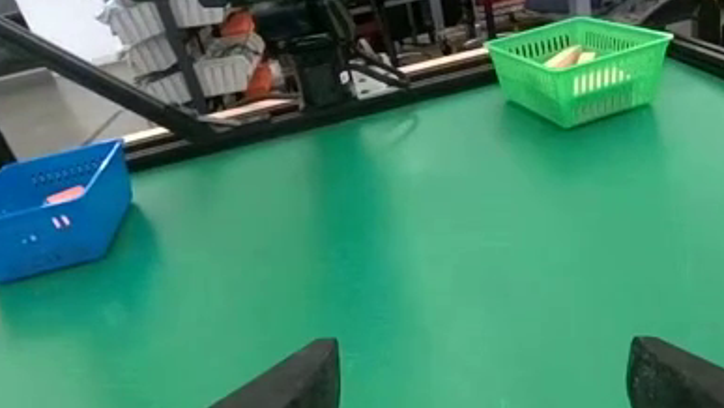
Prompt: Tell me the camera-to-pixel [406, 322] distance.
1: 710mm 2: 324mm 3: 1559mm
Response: 2

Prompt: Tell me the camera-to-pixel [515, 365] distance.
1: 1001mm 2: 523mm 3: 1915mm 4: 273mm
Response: 4

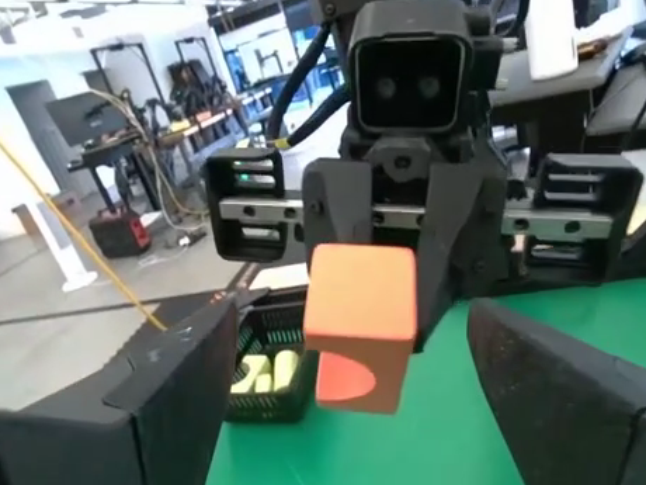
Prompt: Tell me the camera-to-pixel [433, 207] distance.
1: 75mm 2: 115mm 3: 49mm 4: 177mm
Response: 4

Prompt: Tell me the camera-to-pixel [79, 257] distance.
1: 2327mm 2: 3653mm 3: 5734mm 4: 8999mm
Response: 2

